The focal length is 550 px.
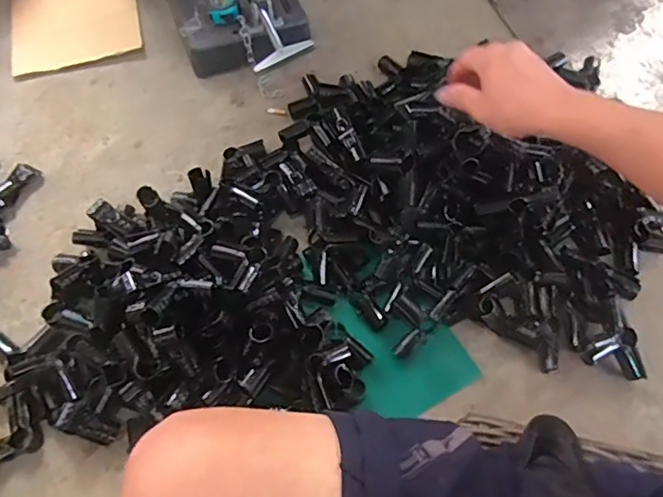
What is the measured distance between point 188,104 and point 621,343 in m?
0.878

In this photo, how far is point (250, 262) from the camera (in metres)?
0.795

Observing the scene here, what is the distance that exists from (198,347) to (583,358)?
56.2 cm

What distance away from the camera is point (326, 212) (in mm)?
894

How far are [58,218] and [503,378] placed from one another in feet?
2.583

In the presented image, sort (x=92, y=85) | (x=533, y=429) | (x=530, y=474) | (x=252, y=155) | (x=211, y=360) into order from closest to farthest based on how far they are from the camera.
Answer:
1. (x=530, y=474)
2. (x=533, y=429)
3. (x=211, y=360)
4. (x=252, y=155)
5. (x=92, y=85)

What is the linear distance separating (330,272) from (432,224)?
0.181m

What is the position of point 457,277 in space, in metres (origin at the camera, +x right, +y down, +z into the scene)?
(0.199, 0.046, 0.857)

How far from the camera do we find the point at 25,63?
1136mm

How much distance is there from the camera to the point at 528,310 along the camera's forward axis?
0.841 metres

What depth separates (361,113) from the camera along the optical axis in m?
0.995

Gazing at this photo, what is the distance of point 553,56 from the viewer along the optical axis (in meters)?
1.069

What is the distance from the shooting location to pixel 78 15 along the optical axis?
1.202 m

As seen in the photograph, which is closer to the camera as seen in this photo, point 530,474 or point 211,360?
point 530,474

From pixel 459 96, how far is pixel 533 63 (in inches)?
3.00

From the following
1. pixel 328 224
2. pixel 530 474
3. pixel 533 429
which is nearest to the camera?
pixel 530 474

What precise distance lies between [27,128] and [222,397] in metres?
0.676

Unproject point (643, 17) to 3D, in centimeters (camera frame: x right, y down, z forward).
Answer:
(68.4, -50.7, 116.0)

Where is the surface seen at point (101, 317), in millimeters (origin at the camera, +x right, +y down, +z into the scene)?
(-316, 95, 767)

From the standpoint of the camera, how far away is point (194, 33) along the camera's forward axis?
1.070 meters

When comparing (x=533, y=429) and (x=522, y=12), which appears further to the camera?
(x=522, y=12)

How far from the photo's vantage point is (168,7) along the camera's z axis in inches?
48.15

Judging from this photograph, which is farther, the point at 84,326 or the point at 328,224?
the point at 328,224
